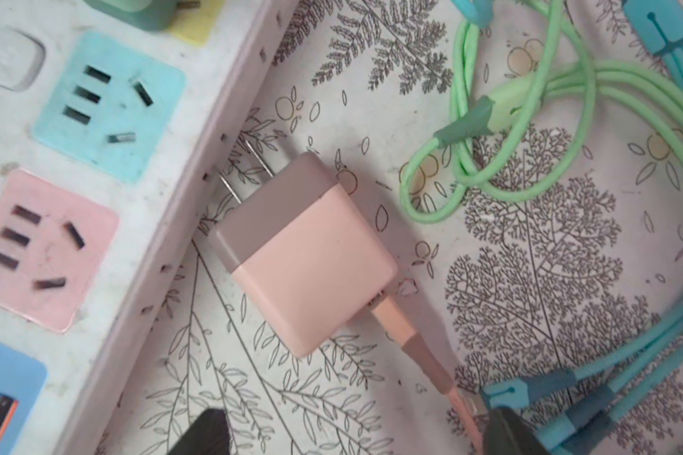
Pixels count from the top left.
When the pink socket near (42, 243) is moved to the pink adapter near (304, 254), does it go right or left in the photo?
right

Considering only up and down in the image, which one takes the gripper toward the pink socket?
up

